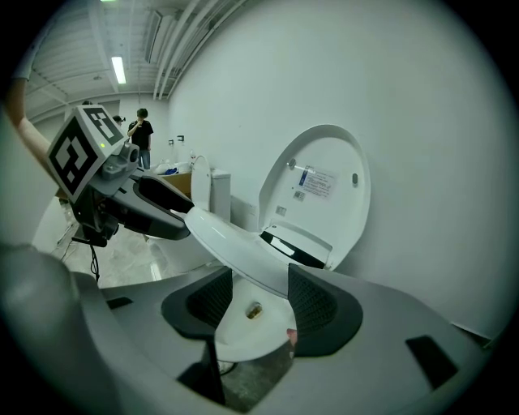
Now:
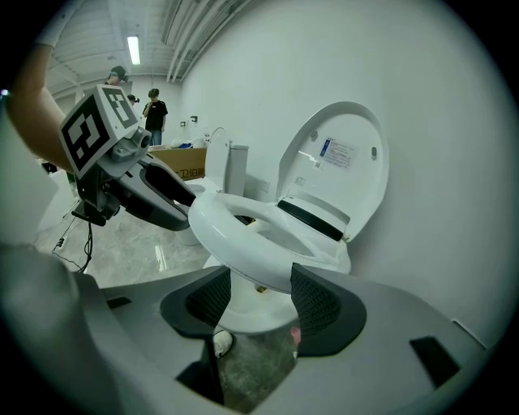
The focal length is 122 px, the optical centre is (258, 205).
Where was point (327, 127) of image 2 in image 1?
[306, 153]
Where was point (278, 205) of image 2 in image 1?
[261, 236]
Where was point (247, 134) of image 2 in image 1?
[231, 158]
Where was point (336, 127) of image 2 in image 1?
[315, 153]
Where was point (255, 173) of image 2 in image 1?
[240, 196]
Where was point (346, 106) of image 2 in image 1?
[326, 129]
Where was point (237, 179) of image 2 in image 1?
[222, 207]
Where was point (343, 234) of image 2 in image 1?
[325, 264]
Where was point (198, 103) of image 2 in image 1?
[184, 122]
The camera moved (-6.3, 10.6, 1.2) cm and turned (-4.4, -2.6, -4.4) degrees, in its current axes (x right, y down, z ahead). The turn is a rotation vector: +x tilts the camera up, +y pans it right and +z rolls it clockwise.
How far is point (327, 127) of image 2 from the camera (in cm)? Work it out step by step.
In image 1: (306, 153)
Lens distortion: too large to triangulate
Depth by eye ≈ 45.1 cm
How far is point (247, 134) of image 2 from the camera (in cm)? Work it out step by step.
In image 1: (231, 158)
Lens distortion: too large to triangulate
Depth by eye ≈ 96.3 cm
